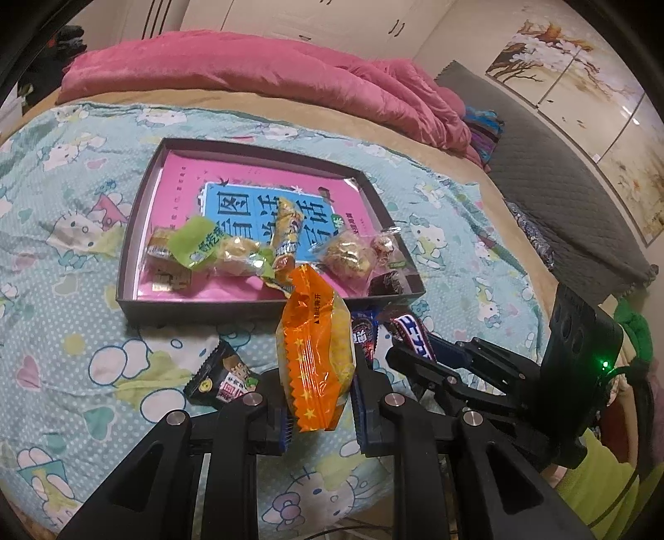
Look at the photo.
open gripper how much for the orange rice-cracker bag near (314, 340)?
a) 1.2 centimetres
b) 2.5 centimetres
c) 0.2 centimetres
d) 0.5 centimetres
b) 2.5 centimetres
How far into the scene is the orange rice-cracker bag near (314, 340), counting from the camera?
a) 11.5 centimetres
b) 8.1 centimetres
b) 8.1 centimetres
